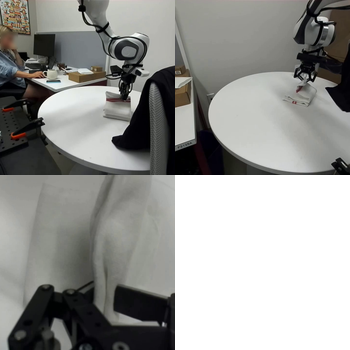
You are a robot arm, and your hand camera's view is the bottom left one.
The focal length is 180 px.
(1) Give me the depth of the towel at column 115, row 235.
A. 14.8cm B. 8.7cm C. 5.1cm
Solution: A
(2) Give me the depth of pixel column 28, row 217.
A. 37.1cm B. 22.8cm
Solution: B
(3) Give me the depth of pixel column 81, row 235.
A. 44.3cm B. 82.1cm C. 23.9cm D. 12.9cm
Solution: C
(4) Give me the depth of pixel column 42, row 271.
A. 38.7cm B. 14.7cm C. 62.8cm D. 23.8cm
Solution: D
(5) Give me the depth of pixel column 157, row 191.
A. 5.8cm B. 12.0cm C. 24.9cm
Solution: C
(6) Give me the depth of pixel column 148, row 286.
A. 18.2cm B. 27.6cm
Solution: B
